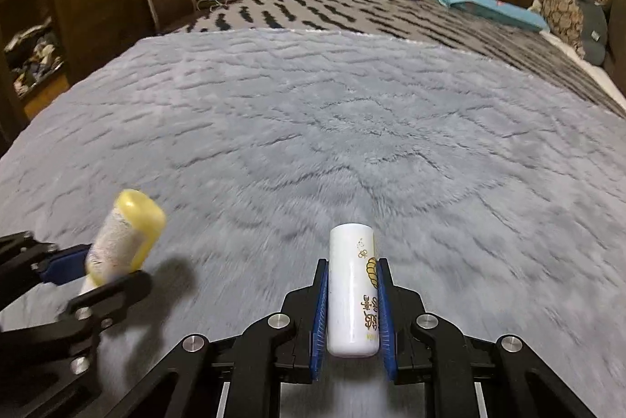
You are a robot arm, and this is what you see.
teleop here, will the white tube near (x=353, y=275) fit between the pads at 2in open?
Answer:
Yep
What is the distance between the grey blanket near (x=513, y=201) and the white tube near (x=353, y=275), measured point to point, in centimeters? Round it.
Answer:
17cm
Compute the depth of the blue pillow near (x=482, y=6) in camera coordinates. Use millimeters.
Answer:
925mm
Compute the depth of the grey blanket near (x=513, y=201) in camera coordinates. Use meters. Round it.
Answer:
0.20m
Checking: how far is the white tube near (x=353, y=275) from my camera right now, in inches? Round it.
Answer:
4in
